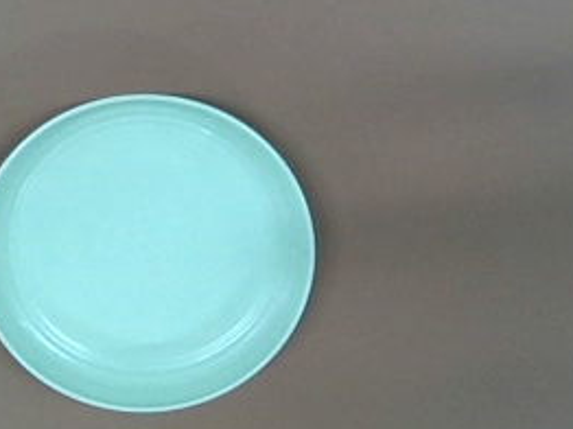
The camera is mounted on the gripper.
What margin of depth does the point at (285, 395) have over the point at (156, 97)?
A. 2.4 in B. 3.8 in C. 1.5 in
B. 3.8 in
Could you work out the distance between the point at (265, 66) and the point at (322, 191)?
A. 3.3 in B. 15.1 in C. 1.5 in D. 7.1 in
A. 3.3 in
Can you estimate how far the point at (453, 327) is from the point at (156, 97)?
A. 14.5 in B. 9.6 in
B. 9.6 in
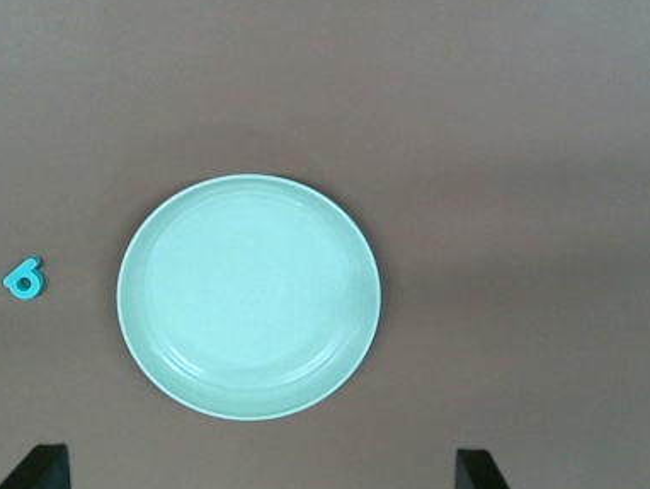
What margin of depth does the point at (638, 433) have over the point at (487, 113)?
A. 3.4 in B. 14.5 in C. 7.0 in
A. 3.4 in
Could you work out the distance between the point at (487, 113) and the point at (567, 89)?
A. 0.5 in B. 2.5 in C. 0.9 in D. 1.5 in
B. 2.5 in
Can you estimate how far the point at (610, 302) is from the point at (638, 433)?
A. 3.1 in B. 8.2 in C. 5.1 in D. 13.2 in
C. 5.1 in
